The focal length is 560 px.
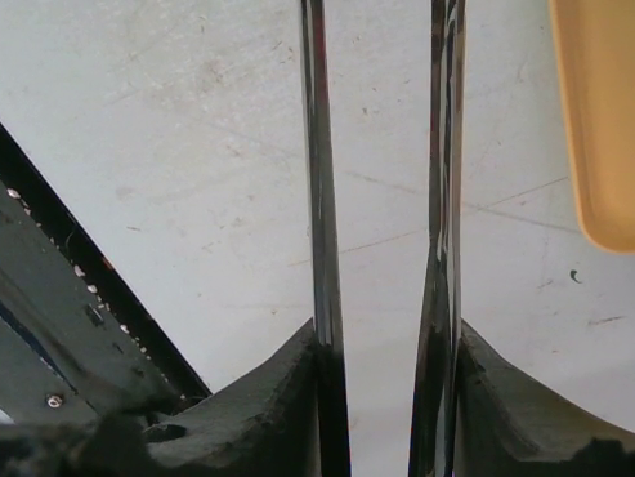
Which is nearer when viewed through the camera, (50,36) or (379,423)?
(50,36)

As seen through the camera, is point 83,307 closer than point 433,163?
No

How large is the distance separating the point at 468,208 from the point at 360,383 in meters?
0.152

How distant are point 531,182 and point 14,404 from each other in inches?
14.30

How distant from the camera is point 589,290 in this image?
0.323 m

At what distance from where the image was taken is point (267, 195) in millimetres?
301

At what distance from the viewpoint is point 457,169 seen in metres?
0.285

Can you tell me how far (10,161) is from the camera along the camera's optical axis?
30.2 cm

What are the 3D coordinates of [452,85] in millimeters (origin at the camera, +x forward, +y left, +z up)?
(261, -65, 73)

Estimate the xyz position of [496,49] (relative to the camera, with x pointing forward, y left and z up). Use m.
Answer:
(0.250, -0.083, 0.087)

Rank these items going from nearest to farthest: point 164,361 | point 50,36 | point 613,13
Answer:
point 613,13 < point 50,36 < point 164,361

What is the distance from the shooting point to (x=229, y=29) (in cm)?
25.5

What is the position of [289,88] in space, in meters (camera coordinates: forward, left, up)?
(0.268, 0.012, 0.071)

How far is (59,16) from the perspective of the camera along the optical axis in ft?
0.848

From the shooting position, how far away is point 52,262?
0.332 metres

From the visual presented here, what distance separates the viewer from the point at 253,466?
71 mm

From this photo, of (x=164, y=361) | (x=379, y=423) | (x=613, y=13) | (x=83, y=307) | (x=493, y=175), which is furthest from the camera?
(x=379, y=423)

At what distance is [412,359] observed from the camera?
362 millimetres

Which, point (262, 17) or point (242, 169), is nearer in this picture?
point (262, 17)

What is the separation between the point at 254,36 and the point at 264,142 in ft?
0.167

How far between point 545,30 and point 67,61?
21.8 centimetres

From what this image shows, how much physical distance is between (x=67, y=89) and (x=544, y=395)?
0.860 ft

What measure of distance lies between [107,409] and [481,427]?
369mm
